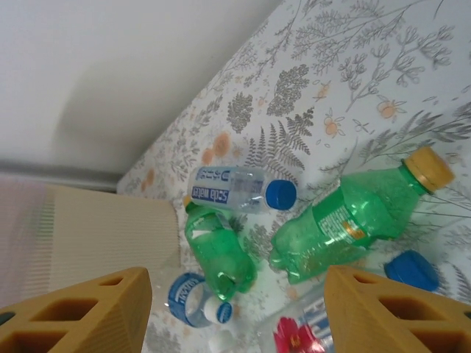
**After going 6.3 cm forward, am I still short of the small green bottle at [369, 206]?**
yes

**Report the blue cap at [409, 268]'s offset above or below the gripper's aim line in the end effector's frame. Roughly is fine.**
The TCP, moving up or down in the end effector's frame to center on the blue cap at [409, 268], needs to go 7 cm down.

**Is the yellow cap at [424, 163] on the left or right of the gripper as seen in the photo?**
I'm going with right.

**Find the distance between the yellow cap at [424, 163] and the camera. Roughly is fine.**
About 19 cm.

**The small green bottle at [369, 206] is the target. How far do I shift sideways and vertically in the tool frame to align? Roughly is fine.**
You'd move 10 cm to the right and 4 cm down.

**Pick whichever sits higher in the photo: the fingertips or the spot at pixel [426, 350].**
In the photo, the fingertips appear higher than the spot at pixel [426, 350].

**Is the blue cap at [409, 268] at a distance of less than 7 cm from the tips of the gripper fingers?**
no

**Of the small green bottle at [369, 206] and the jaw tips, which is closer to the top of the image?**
The small green bottle at [369, 206] is nearer the top of the image than the jaw tips.

